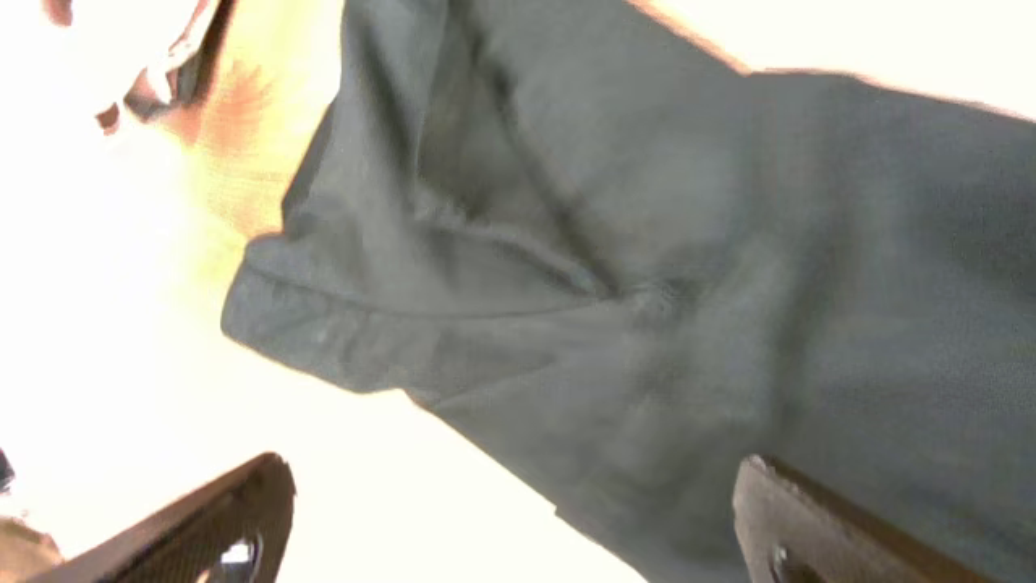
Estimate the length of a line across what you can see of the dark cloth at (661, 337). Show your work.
Real size: about 20.0 cm
Endpoints: (600, 543), (739, 76)
Size in pixels = sqrt((739 - 600)^2 + (543 - 76)^2) = 487 px
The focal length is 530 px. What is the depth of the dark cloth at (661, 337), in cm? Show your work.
Distance = focal length * real size / size in pixels = 530 * 20.0 / 487 = 21.8 cm
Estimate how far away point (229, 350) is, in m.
0.394
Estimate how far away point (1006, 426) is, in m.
0.157
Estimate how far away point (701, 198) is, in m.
0.207
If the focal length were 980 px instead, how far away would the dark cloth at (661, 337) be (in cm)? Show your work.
Distance = focal length * real size / size in pixels = 980 * 20.0 / 487 = 40.2 cm
